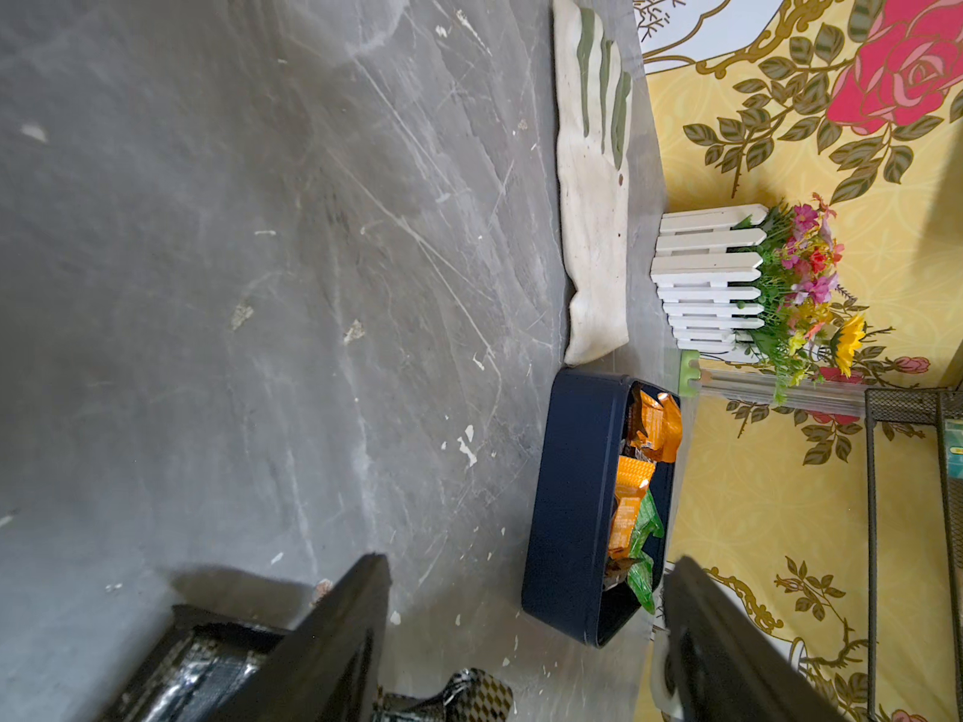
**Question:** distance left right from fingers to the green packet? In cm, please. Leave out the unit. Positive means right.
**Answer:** +12.3

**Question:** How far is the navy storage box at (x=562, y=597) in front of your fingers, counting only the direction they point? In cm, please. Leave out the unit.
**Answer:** 11.8

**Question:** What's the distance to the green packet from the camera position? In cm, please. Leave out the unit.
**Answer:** 37.6

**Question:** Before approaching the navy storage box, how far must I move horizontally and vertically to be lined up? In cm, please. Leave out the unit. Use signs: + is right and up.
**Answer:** [+3.1, -18.7]

